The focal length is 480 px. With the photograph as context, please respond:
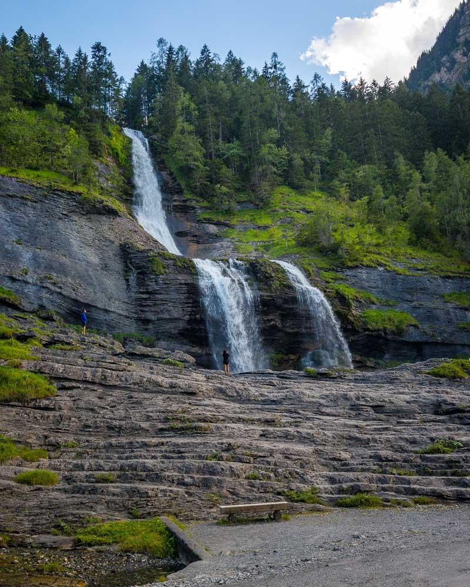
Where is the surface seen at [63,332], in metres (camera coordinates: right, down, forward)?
(-9.10, 2.08, 25.61)

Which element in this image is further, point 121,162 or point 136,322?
point 121,162

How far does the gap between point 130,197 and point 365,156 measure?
40156 millimetres

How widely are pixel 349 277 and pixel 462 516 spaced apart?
32916 millimetres

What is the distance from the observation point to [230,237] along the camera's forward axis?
53.8m

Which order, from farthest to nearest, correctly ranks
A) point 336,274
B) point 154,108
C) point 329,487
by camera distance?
1. point 154,108
2. point 336,274
3. point 329,487

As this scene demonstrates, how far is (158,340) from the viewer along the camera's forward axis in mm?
33938

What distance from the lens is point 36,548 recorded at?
9.29 metres

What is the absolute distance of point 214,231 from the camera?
54.9 metres

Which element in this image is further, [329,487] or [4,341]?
[4,341]

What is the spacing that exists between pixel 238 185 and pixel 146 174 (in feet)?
42.6

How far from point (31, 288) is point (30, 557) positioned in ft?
77.3

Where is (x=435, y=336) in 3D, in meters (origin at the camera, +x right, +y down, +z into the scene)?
(16.54, 3.57, 39.84)

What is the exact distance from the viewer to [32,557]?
8.78 m

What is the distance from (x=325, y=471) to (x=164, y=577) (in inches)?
310

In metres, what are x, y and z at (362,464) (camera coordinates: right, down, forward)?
(3.96, 5.31, 14.93)

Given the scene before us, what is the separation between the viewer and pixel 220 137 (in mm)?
70625

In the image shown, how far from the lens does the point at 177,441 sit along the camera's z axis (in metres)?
15.5

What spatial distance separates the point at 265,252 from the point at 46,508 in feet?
133

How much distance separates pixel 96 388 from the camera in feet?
63.4

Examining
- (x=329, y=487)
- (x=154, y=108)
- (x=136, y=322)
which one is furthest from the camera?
(x=154, y=108)

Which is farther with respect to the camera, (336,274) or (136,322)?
(336,274)

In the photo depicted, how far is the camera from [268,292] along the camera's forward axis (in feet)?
121
